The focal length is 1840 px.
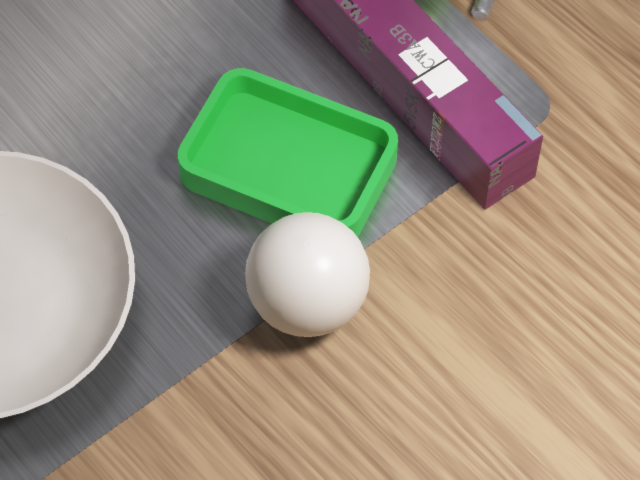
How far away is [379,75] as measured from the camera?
3.492 ft

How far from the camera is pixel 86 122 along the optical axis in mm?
1071

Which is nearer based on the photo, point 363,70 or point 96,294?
point 96,294

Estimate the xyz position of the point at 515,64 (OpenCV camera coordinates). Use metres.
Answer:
(0.116, -0.104, 1.093)

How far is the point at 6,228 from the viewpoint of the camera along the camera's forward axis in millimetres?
1029

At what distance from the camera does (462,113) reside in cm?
102.2

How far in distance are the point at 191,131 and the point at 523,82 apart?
20.1cm

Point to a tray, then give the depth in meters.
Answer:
(286,152), 1.057 meters

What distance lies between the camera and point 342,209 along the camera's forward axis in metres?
1.04

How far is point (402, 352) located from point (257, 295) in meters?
0.09

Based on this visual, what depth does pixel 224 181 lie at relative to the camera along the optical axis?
40.43 inches

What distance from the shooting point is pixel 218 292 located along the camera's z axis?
1015 mm

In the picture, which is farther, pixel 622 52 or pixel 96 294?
pixel 622 52

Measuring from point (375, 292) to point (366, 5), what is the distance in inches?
6.69

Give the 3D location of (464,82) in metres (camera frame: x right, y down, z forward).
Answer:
(0.081, -0.089, 1.032)

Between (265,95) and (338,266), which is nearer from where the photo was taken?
(338,266)

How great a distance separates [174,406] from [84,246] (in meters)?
0.11

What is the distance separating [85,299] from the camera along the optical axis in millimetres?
1004
